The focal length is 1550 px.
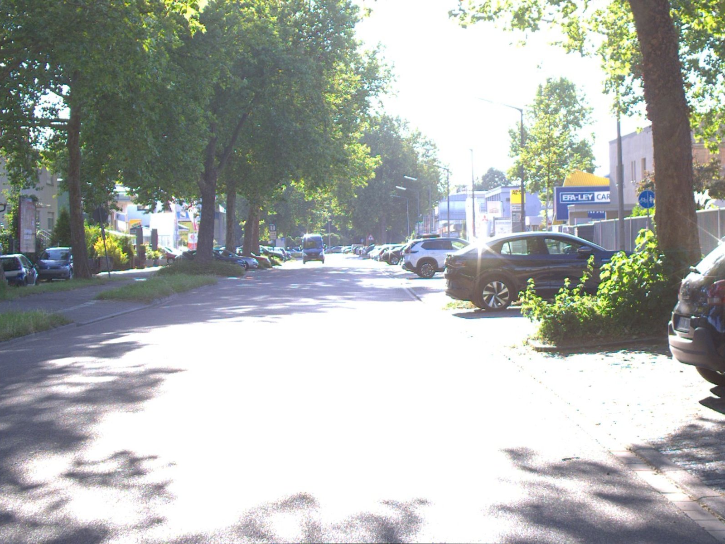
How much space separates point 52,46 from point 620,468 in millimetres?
35442

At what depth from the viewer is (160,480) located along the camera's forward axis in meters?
9.51

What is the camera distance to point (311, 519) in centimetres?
819

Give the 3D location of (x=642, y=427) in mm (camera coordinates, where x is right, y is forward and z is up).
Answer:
(2226, 12348, -1229)

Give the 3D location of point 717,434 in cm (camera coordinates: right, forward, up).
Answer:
(264, 1153, -120)

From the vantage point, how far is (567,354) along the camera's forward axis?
63.6 feet

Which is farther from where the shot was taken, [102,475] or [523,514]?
[102,475]

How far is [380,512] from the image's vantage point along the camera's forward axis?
8409 mm

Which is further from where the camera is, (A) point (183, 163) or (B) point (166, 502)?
(A) point (183, 163)

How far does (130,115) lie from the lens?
54.6 meters

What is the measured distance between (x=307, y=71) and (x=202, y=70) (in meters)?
20.6

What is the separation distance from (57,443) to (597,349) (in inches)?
378

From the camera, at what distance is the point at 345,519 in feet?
27.1

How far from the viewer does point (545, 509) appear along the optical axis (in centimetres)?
852

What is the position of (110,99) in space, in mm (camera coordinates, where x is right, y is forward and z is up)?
(-8296, 51048, 5617)

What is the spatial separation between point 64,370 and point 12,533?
1087cm

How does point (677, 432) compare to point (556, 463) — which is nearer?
point (556, 463)

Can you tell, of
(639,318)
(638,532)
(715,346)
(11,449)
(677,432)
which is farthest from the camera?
(639,318)

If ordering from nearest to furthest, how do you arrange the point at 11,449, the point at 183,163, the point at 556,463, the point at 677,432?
the point at 556,463, the point at 11,449, the point at 677,432, the point at 183,163

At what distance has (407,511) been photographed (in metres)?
8.52

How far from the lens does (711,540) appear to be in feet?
25.4

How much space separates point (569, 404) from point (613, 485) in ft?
15.5

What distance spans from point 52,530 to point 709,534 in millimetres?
3321
